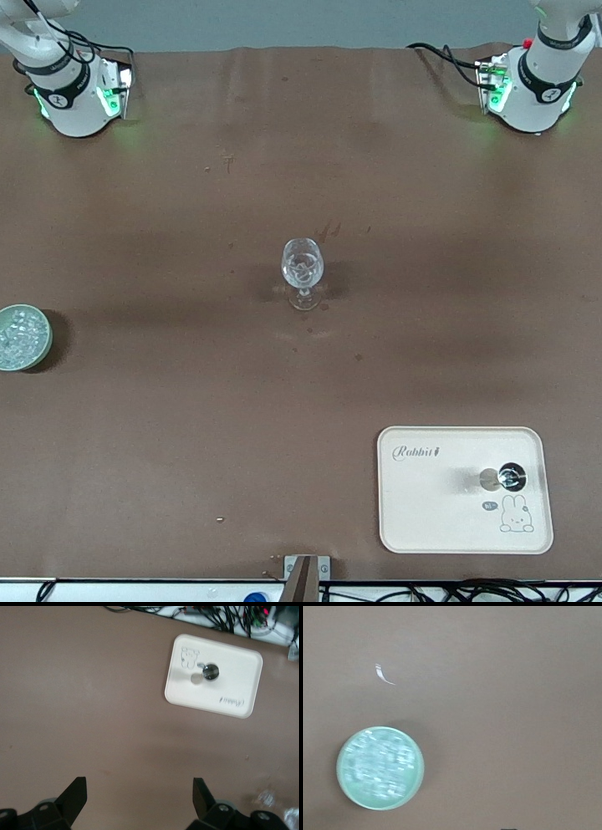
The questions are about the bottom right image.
Guess how far the bowl at 380,767 is from the lens. (in metres) Roughly is fine. Reply in plain English. -> Relative to the camera, the bowl at 380,767 sits at a depth of 0.59 metres.
Does the bowl at 380,767 have a width larger than 0.07 metres? -> Yes.
